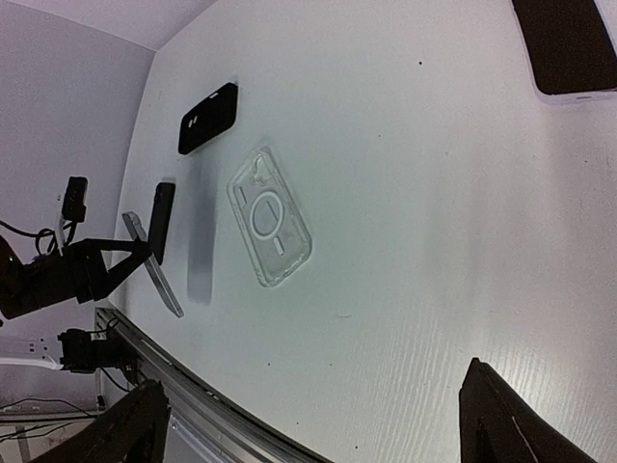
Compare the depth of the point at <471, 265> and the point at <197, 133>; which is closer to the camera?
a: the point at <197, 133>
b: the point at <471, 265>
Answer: b
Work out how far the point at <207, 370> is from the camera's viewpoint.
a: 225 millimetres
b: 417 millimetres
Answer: b
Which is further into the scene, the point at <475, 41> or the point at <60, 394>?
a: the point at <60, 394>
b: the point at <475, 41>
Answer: a
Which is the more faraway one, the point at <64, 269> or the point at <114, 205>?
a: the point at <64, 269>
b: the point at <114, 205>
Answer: b
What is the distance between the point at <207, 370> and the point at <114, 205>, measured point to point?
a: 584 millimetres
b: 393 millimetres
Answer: a
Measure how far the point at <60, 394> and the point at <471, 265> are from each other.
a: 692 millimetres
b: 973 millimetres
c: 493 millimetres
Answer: b
